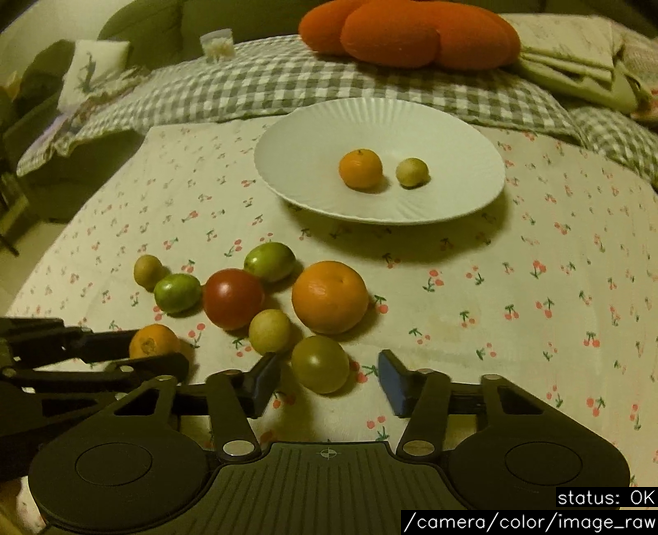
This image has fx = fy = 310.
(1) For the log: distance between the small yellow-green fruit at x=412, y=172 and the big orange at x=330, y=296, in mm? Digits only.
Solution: 147
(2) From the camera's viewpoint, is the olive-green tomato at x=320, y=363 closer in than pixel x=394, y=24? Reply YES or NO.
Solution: YES.
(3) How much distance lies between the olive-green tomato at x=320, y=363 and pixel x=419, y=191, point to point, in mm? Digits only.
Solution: 171
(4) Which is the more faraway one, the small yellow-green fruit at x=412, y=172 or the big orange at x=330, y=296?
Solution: small yellow-green fruit
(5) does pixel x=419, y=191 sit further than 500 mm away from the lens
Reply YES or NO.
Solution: NO.
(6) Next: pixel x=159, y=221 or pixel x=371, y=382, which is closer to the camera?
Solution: pixel x=371, y=382
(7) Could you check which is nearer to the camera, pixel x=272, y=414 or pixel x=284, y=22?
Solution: pixel x=272, y=414
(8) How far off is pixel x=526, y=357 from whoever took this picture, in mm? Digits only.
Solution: 150
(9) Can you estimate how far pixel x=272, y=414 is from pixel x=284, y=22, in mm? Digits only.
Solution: 981
